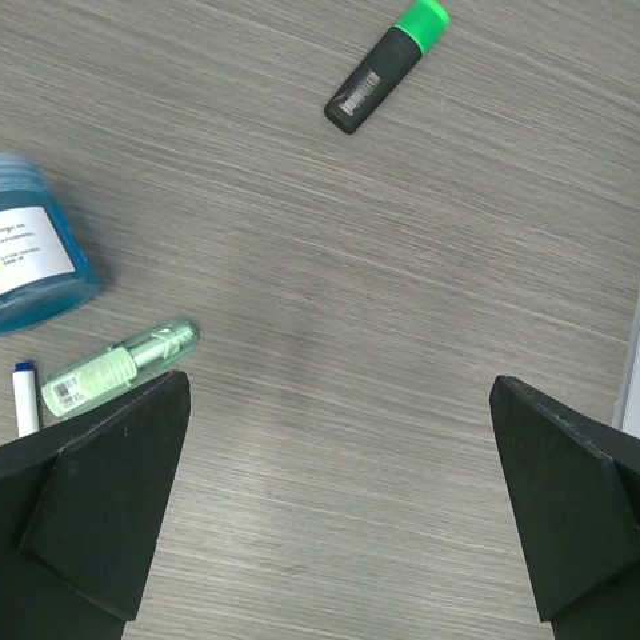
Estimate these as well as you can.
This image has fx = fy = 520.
With respect to the gripper, is the green-capped highlighter located at [418, 30] located on the left or on the right?

right

With respect to the gripper, is the round blue jar located at [6, 266] located on the left or on the right?

left

Looking at this photo, what's the depth of the round blue jar located at [6, 266] in centimeters? Leave out the unit.

23.4

What's the along-axis gap between the gripper tips and the green-capped highlighter located at [418, 30] in centimeters? Leave out the unit.

27.8

